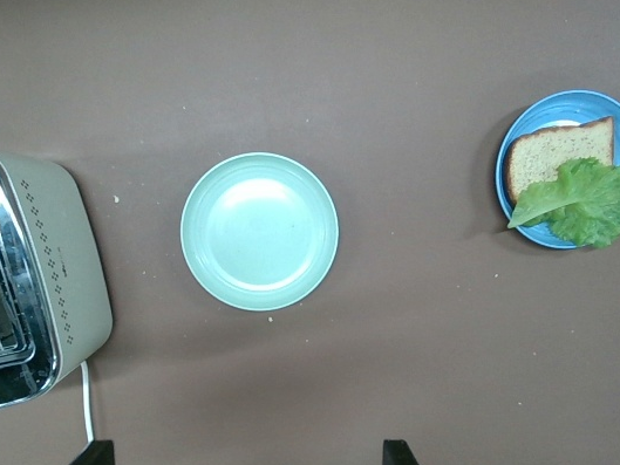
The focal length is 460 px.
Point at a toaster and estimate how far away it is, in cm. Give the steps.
Location: (0, 217)
Opposite edges: (6, 154), (6, 405)
Size in the image = 405 − 154 = 251 px
Physical size ≈ 23.9 cm
Distance from the camera = focal length × physical size ÷ size in the image = 460 × 23.9 ÷ 251 = 43.8 cm
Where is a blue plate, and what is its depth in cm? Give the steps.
Location: (258, 217)
Opposite edges: (203, 175), (314, 286)
Size in the image = √((314 − 203)² + (286 − 175)²) = 157 px
Physical size ≈ 19.8 cm
Distance from the camera = focal length × physical size ÷ size in the image = 460 × 19.8 ÷ 157 = 58.0 cm
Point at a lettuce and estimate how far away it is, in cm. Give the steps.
Location: (592, 202)
Opposite edges: (571, 241), (578, 159)
Size in the image = √((578 − 571)² + (241 − 159)²) = 82 px
Physical size ≈ 10.4 cm
Distance from the camera = focal length × physical size ÷ size in the image = 460 × 10.4 ÷ 82 = 58.3 cm
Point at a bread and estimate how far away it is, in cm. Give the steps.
Location: (542, 150)
Opposite edges: (505, 175), (614, 130)
Size in the image = √((614 − 505)² + (175 − 130)²) = 118 px
Physical size ≈ 14.7 cm
Distance from the camera = focal length × physical size ÷ size in the image = 460 × 14.7 ÷ 118 = 57.3 cm
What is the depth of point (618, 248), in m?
0.62
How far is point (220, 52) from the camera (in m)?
0.56
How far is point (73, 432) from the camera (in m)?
0.63
